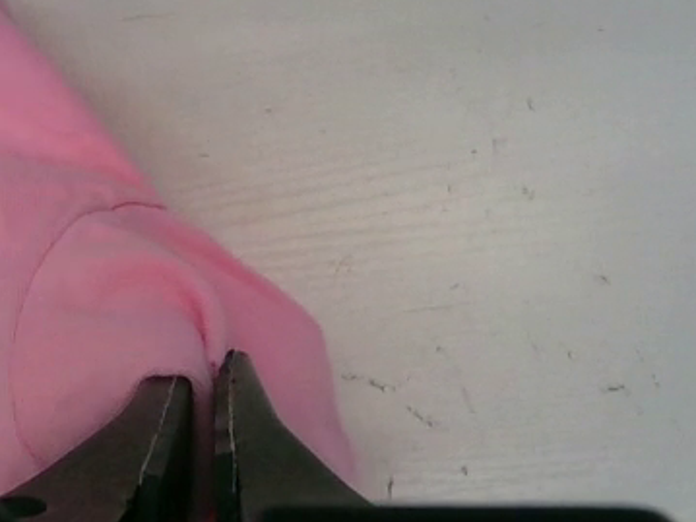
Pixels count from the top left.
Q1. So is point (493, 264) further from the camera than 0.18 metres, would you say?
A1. yes

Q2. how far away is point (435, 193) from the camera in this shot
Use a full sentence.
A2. The camera is separated from point (435, 193) by 0.277 metres.

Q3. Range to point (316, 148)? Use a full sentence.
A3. Point (316, 148) appears at a camera distance of 0.279 metres.

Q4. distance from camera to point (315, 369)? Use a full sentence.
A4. Point (315, 369) sits 0.221 metres from the camera.

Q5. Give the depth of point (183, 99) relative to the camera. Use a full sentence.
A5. The camera sees point (183, 99) at a depth of 0.280 metres.

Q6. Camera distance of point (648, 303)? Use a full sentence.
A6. The range from the camera to point (648, 303) is 0.274 metres.

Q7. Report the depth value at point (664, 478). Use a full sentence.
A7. The estimated depth of point (664, 478) from the camera is 0.267 metres.

